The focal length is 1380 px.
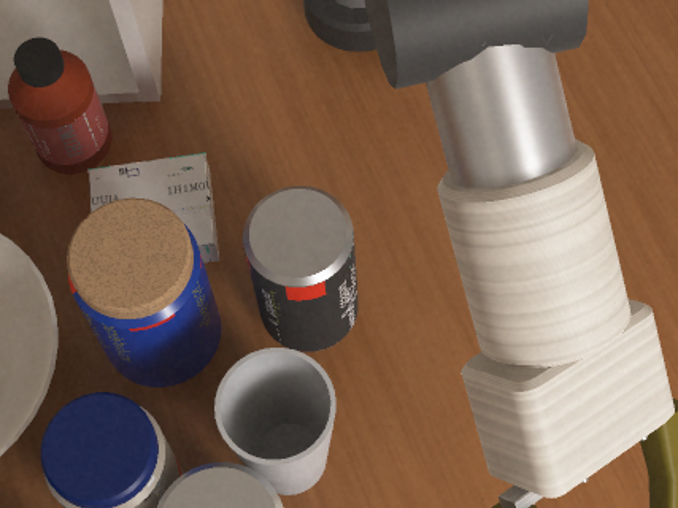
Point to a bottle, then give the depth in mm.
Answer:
[59,107], 898 mm

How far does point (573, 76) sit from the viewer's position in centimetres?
99.0

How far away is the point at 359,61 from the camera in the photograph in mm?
1002

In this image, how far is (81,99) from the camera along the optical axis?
90.5 cm

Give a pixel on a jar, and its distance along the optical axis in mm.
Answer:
(145, 291), 788 mm

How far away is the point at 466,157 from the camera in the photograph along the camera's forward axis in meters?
0.494

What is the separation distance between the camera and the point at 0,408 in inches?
35.32

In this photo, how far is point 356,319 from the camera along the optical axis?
92.1 cm

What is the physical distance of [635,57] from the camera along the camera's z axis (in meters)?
0.994

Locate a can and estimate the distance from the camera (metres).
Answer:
(302, 267), 0.805 metres
